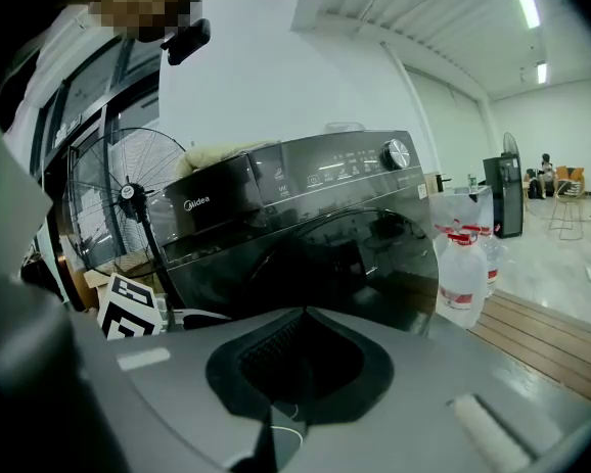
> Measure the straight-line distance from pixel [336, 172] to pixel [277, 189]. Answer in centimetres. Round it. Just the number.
10
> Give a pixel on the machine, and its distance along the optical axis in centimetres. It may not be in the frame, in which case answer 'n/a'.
[316, 214], 25 cm
